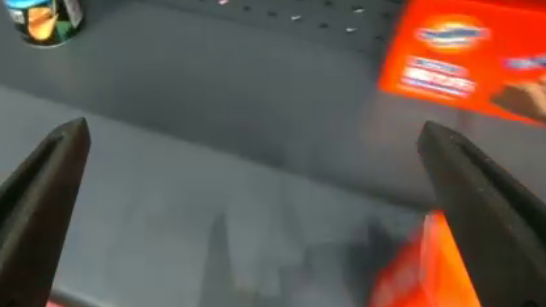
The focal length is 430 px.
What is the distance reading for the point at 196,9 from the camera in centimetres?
45.8

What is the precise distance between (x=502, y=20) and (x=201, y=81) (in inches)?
9.75

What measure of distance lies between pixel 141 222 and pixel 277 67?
0.20m

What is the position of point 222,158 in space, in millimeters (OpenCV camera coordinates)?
(-43, 4, 355)

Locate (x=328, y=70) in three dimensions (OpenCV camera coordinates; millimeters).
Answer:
(52, -81, 425)

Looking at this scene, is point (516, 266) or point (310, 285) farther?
point (310, 285)

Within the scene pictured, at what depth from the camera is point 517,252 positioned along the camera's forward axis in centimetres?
8.7

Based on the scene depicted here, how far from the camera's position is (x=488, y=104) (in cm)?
40.0

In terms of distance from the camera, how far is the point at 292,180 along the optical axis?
1.142 feet

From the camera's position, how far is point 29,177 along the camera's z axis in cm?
9.0

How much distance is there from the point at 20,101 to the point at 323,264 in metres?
0.30

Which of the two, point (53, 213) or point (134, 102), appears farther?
point (134, 102)

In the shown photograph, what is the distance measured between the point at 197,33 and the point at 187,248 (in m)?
0.24

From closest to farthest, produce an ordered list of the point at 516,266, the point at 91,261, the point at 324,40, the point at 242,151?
the point at 516,266
the point at 91,261
the point at 242,151
the point at 324,40

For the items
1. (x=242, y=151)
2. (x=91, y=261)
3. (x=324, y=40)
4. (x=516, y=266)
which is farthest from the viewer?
(x=324, y=40)

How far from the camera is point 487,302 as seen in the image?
0.322ft

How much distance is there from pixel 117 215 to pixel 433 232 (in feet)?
0.71

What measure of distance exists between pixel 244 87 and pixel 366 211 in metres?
0.16

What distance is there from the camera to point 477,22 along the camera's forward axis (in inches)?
13.57

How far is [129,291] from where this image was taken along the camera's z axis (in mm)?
285

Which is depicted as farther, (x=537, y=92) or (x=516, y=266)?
(x=537, y=92)

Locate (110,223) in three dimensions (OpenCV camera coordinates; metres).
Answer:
(-0.122, 0.053, 0.312)

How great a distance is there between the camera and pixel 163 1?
1.504 ft
